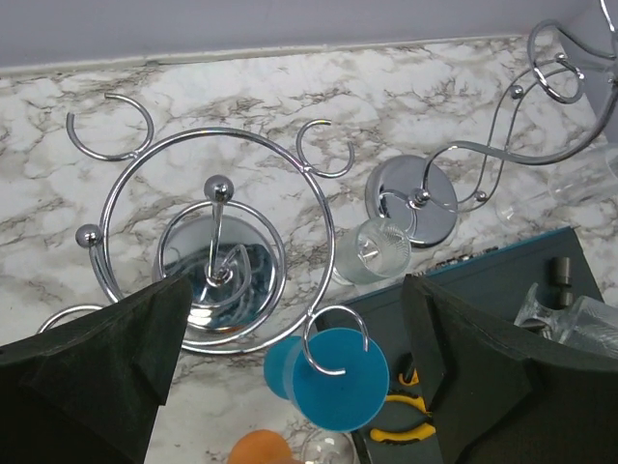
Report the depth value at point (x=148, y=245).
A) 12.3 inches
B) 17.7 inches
B
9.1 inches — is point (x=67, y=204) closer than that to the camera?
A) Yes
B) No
B
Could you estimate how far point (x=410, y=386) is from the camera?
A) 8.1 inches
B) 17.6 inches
B
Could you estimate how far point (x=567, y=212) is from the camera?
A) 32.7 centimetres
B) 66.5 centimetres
B
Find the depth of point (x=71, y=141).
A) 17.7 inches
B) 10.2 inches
A
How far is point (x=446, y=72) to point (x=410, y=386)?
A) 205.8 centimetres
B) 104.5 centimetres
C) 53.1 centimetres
C
